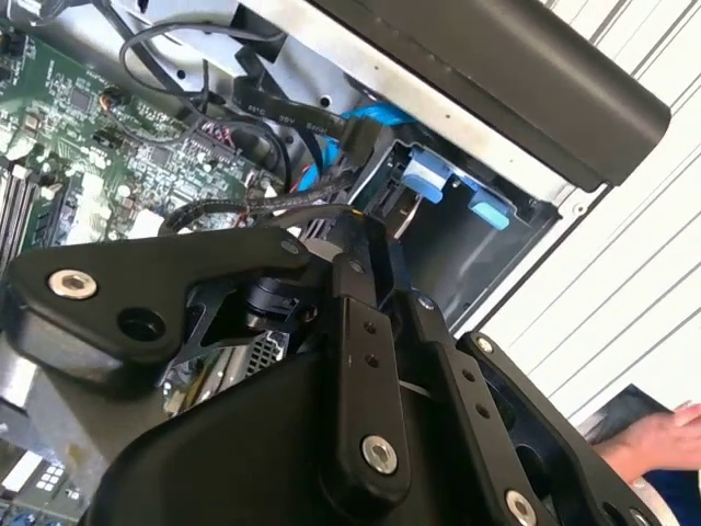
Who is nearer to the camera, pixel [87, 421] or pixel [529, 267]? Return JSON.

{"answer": "pixel [87, 421]"}

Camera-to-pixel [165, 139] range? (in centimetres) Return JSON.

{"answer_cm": 29.9}

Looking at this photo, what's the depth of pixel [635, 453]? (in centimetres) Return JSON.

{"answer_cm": 62.0}

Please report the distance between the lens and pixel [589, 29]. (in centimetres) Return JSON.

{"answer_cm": 27.3}

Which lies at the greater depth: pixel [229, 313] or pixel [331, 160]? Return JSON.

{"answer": "pixel [331, 160]"}

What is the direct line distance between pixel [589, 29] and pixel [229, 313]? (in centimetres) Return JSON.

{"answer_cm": 29.5}

